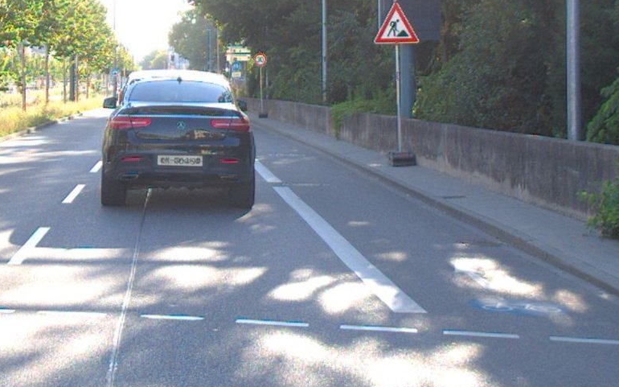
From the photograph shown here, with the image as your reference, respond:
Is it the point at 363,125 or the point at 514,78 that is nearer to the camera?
the point at 514,78

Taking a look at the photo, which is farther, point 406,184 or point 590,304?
point 406,184

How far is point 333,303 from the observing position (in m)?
9.95

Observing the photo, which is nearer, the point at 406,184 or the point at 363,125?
the point at 406,184

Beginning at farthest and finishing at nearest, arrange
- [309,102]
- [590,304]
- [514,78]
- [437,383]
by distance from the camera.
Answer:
[309,102] > [514,78] > [590,304] > [437,383]

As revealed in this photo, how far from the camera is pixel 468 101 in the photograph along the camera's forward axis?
2376cm

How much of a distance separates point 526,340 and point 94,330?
2.83m

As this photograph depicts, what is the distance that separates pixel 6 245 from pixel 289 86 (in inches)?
1737

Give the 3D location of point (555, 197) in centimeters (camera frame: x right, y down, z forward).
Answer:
(296, 3, 1605)

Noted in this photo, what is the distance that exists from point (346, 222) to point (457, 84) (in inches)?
385

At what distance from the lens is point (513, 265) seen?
12.5 meters

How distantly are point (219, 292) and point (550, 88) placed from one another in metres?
13.0

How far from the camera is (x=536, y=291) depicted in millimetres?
10853

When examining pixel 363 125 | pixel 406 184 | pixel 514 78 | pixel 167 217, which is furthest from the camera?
pixel 363 125

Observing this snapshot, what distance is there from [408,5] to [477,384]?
21.4m

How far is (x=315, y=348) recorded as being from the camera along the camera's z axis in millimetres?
8213

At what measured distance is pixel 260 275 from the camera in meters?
11.1

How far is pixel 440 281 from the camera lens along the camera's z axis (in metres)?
11.2

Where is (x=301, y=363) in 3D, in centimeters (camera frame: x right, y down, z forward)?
(-5, 95, 774)

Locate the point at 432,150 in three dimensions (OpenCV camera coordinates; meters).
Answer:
(2.16, -0.74, 23.26)

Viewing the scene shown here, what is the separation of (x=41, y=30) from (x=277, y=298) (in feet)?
142

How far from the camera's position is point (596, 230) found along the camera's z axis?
1390 cm

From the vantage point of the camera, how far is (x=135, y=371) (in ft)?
24.0
